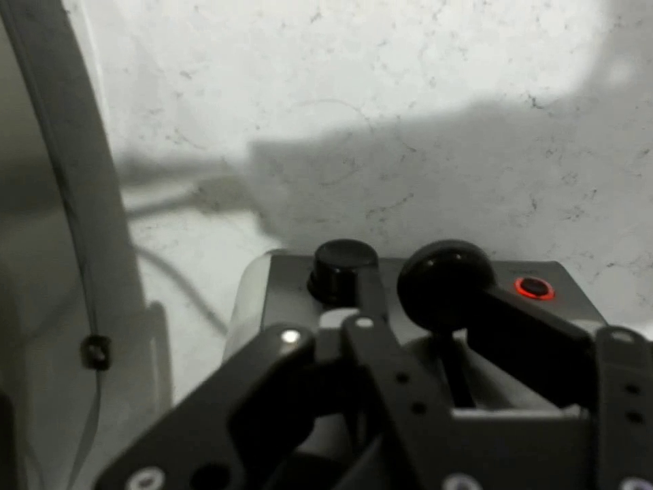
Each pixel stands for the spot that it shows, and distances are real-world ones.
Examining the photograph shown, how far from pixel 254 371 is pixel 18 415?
0.105 meters

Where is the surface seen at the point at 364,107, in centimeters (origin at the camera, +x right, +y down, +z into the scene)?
(1.7, -5.9, 21.4)

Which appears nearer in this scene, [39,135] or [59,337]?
[39,135]

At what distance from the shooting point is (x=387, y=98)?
21.2cm

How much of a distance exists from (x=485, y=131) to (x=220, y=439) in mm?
181

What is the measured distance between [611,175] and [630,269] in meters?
0.058

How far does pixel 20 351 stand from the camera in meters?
0.163

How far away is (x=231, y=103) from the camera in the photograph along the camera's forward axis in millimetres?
212

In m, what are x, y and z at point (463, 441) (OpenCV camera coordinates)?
(0.022, 0.031, 0.078)

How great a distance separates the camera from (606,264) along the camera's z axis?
0.841 feet

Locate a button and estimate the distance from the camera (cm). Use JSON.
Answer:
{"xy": [535, 288], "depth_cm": 20.2}

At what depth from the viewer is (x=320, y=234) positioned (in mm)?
244

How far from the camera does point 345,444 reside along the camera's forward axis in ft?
0.455

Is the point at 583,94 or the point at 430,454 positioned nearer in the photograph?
the point at 430,454

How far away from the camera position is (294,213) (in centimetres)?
23.8

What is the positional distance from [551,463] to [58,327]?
174 millimetres

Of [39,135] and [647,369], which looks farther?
[39,135]

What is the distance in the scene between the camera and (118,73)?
0.204 m
